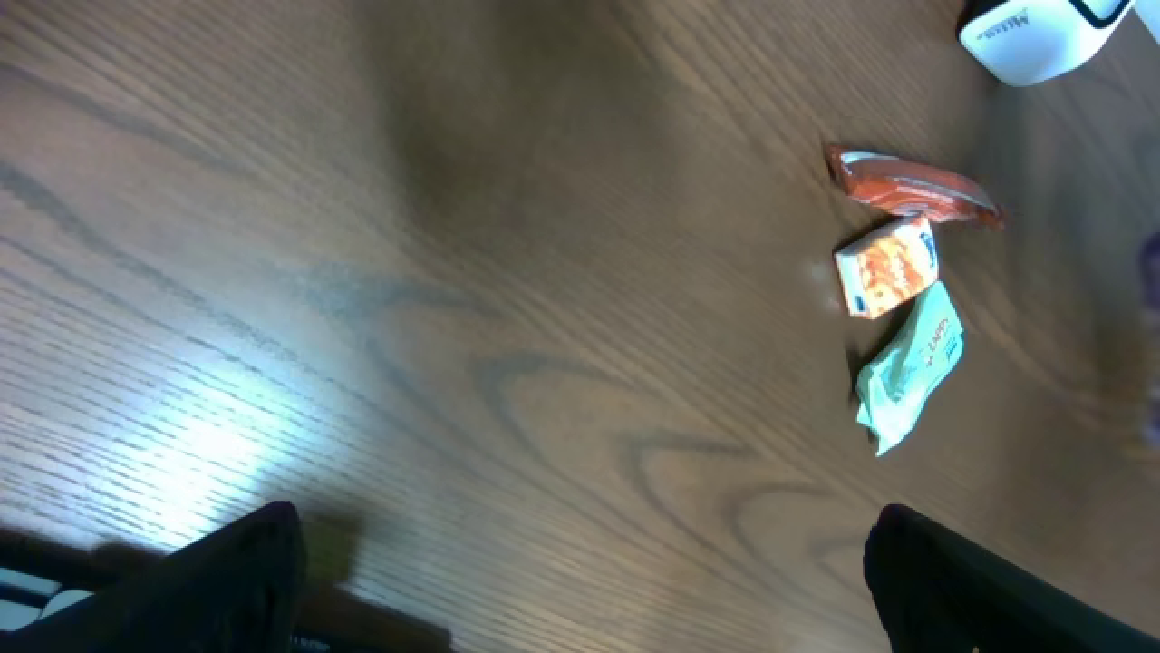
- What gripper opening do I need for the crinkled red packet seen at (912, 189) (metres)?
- Roughly 0.038 m
